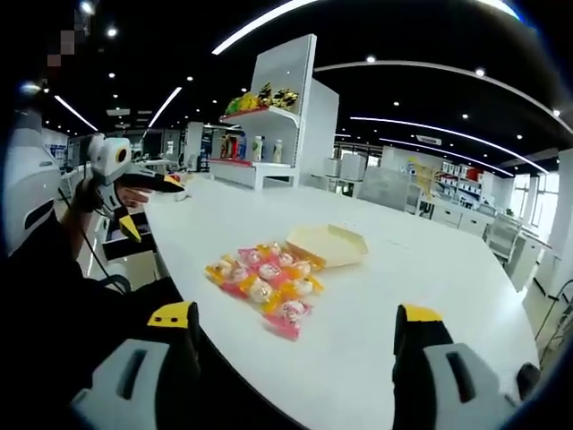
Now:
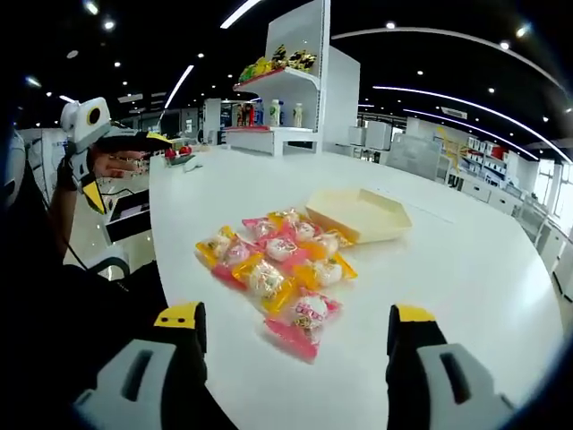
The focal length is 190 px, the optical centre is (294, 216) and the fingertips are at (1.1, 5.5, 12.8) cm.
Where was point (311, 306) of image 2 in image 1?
[293, 305]
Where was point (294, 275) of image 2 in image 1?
[280, 289]
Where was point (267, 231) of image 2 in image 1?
[258, 259]
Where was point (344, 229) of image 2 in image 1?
[314, 258]
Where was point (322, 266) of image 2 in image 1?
[299, 283]
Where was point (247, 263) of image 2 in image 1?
[247, 281]
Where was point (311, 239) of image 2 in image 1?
[290, 265]
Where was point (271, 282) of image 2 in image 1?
[265, 293]
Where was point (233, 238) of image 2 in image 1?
[234, 263]
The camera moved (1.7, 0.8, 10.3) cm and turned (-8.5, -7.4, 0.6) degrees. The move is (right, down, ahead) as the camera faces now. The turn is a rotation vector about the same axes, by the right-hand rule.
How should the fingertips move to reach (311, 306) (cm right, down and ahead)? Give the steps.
Match in image 1: (293, 305)
Lens distortion: too large to triangulate
Depth by eye ≈ 15.6 cm
Right of the camera ≈ 1.5 cm
Down from the camera ≈ 8.0 cm
Offset = (right, down, depth) − fingertips = (1.5, 8.0, 15.6) − (1.1, 5.5, 12.8) = (0.4, 2.5, 2.8) cm
Would closing now pinch that exact spot? no
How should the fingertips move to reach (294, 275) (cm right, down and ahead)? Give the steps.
Match in image 1: (280, 289)
Lens distortion: too large to triangulate
Depth by eye ≈ 20.1 cm
Right of the camera ≈ -0.1 cm
Down from the camera ≈ 6.5 cm
Offset = (right, down, depth) − fingertips = (-0.1, 6.5, 20.1) − (1.1, 5.5, 12.8) = (-1.2, 1.0, 7.3) cm
Would closing now pinch that exact spot? no
